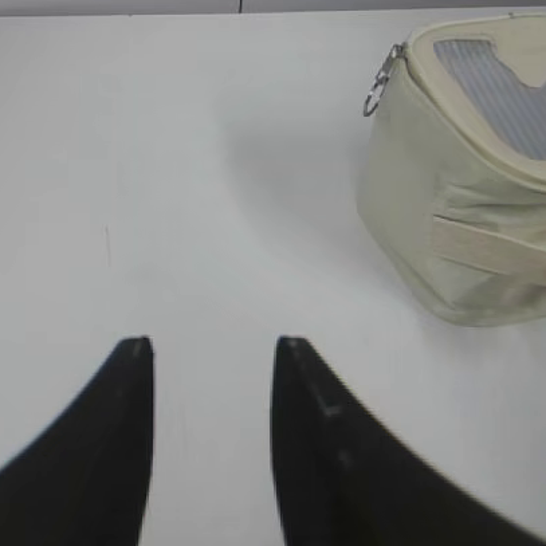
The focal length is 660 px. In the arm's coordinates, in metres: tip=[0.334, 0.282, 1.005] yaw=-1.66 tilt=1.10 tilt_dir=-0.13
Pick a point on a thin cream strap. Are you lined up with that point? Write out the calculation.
Thin cream strap: at (490, 251)
Where the gripper would land if it went straight down: below the image
Offset right in the image: about 0.147 m
Offset up in the image: about 0.144 m
Image right, in the arm's axes = (cos(yaw), sin(yaw)) = (cos(-1.66), sin(-1.66)) = (-0.089, -0.996)
Image up, in the arm's axes = (-sin(yaw), cos(yaw)) = (0.996, -0.089)
Move = offset right * image right + offset up * image up = 0.147 * (-0.089, -0.996) + 0.144 * (0.996, -0.089) = (0.130, -0.159) m
Goal = tip + move = (0.334, 0.282) + (0.130, -0.159) = (0.464, 0.123) m
Length of the move = sqrt(0.130^2 + (-0.159)^2) = 0.205 m
Lined up (within 0.02 m)? 0.205 >= 0.02, so no
